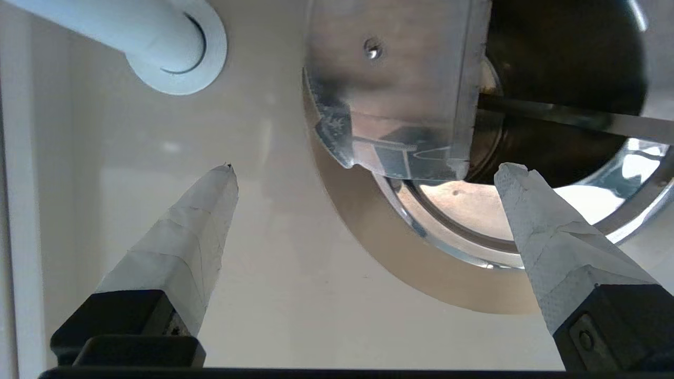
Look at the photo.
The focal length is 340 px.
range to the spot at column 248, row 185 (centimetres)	21.1
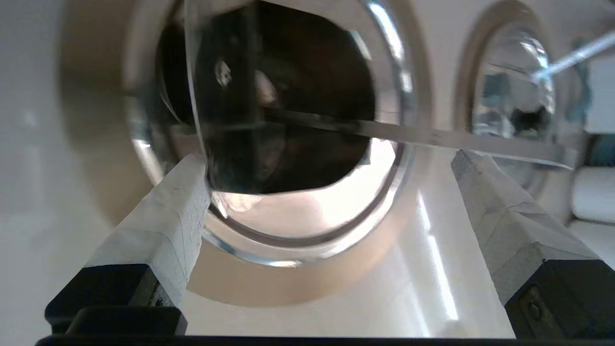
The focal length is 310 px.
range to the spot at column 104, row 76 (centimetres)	16.4
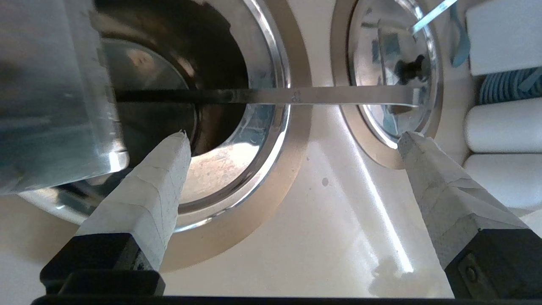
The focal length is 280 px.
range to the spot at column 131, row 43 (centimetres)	21.6
